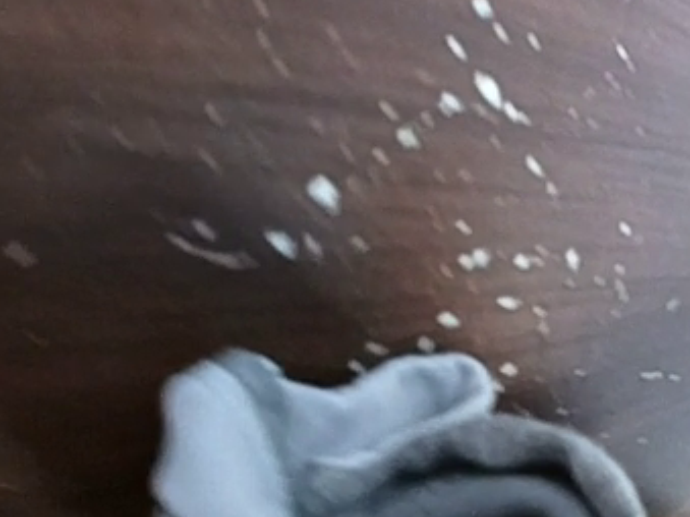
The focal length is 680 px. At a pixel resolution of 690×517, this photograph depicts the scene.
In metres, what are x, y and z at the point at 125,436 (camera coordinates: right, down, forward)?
(-0.028, 0.022, 0.083)

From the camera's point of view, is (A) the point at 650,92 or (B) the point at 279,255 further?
(A) the point at 650,92

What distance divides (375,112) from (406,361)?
4.0 cm

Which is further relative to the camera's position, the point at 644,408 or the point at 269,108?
the point at 644,408

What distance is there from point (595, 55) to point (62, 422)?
0.409 ft

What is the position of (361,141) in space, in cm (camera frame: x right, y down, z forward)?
(0.2, -1.7, 10.1)

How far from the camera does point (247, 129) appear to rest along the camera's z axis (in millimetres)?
88

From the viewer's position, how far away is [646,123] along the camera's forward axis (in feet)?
0.513

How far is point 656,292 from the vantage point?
0.172m

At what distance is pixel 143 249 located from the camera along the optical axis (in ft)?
0.268

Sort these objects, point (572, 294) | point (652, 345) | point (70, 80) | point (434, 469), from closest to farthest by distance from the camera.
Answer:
point (70, 80) < point (434, 469) < point (572, 294) < point (652, 345)

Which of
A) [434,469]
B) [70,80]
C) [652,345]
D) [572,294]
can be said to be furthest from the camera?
[652,345]

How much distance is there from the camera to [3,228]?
2.76 inches

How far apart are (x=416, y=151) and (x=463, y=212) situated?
1.6 cm

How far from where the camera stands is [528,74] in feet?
0.405

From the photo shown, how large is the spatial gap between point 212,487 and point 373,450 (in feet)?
0.105

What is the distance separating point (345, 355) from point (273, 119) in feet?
0.124

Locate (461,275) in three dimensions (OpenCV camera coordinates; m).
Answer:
(0.020, 0.003, 0.120)

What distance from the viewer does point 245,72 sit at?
8.7 cm

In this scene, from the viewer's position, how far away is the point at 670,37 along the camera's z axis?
160mm

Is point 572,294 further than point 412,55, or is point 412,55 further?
point 572,294

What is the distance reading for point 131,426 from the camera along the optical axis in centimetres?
8.3
